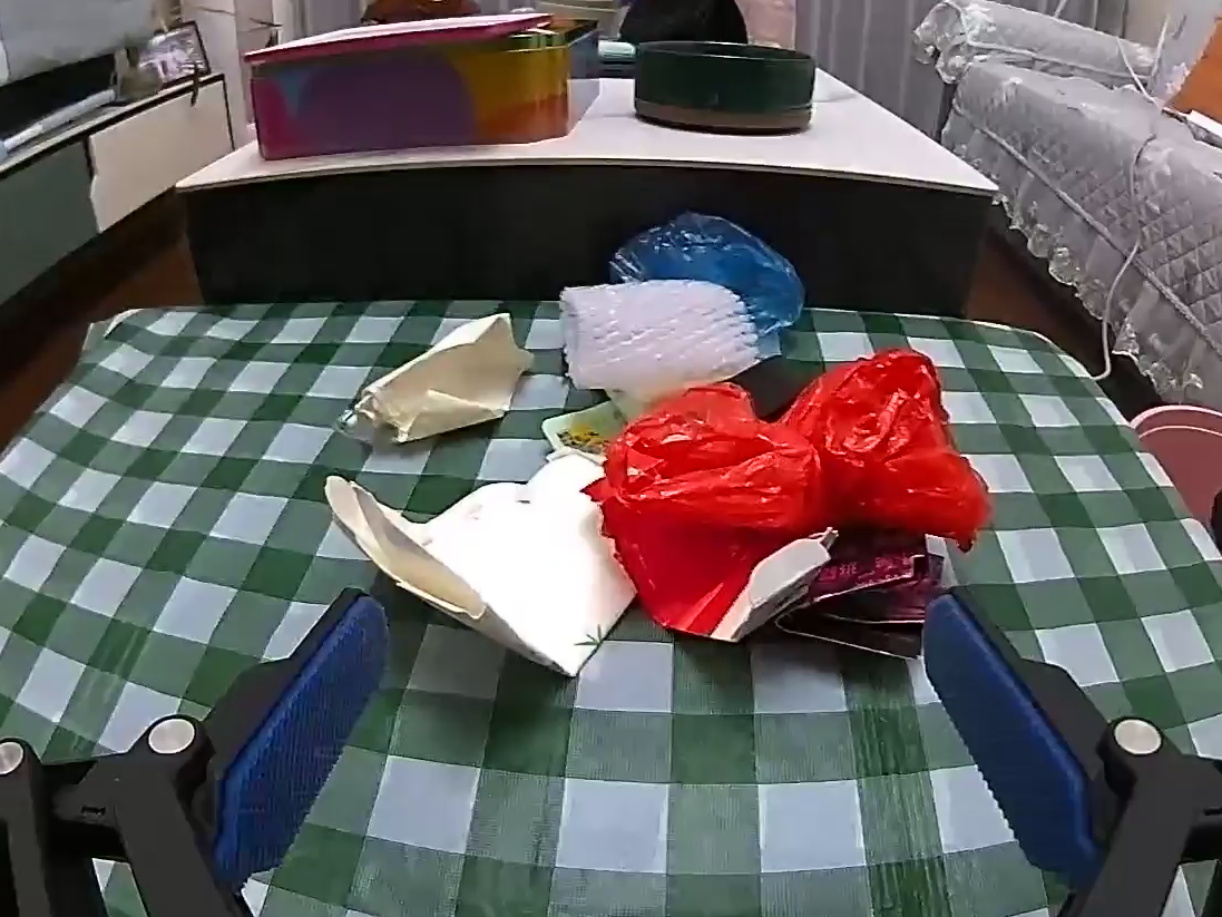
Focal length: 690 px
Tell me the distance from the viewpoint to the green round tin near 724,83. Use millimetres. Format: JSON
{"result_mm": 446}
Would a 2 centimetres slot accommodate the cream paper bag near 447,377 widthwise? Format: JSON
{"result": false}
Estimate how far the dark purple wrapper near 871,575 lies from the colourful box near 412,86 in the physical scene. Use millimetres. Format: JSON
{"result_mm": 404}
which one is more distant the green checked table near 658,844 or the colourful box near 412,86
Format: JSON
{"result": "colourful box"}
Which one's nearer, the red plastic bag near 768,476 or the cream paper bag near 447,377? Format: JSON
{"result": "red plastic bag"}
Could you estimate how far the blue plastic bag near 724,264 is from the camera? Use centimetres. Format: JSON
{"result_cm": 39.6}
